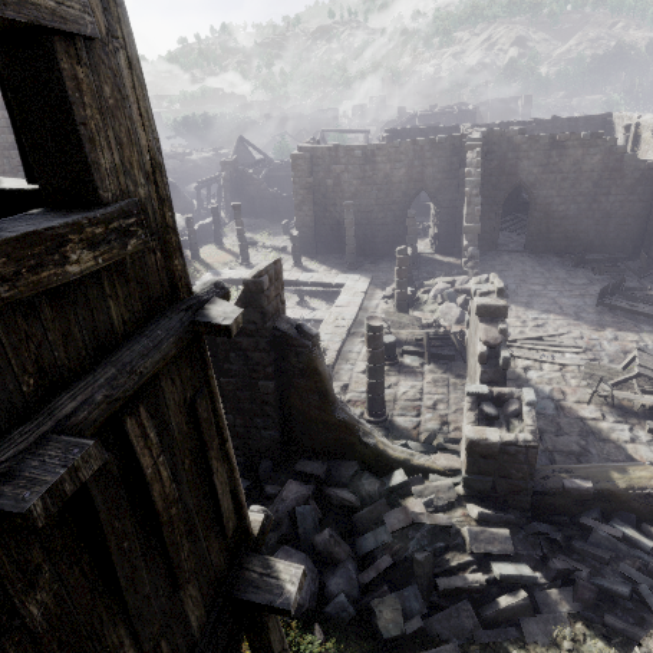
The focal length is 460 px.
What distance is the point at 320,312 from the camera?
73.7ft

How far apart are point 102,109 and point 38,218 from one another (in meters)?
0.79

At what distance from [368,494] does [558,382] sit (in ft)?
28.2

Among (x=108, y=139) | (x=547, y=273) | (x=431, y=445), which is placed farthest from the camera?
(x=547, y=273)

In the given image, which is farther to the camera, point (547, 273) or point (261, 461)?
point (547, 273)

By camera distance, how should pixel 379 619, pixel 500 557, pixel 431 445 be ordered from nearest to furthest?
1. pixel 379 619
2. pixel 500 557
3. pixel 431 445

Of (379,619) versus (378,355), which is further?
(378,355)

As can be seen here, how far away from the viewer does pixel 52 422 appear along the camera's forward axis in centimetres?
228

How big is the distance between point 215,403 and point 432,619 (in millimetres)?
6939

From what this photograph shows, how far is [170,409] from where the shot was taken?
343 centimetres

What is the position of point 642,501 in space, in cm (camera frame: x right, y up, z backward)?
(637, -349, -1006)

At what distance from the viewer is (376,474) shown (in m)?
11.4

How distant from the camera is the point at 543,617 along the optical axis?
8847 millimetres

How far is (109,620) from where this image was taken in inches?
113

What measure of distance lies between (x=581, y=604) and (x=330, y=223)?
2376 cm

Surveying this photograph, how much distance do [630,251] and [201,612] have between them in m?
27.1

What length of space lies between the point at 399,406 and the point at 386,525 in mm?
5354

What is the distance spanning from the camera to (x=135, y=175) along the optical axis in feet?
9.59

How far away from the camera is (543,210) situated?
2610 cm

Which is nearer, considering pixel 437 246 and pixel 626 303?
pixel 626 303

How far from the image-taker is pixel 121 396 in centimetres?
272

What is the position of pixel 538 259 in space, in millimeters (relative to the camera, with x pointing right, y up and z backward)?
(11852, 3913, -26276)

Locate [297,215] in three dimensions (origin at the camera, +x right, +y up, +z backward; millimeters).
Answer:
(-1922, 7267, -29231)
